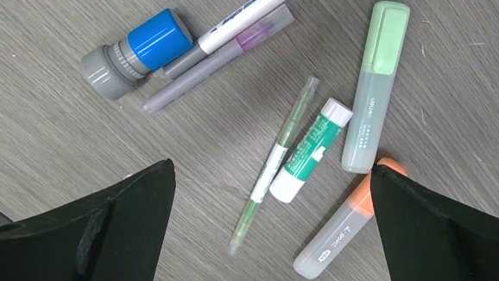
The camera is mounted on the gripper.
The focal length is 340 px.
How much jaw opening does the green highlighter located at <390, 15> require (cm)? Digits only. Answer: 2.2
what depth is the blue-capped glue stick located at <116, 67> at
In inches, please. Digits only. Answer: 7.9
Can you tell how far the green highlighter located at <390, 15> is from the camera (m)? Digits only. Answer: 0.210
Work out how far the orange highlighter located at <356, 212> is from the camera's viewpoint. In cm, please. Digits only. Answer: 25.2
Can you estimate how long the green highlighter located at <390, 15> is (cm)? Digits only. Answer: 11.7
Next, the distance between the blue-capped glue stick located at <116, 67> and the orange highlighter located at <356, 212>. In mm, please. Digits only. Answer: 191
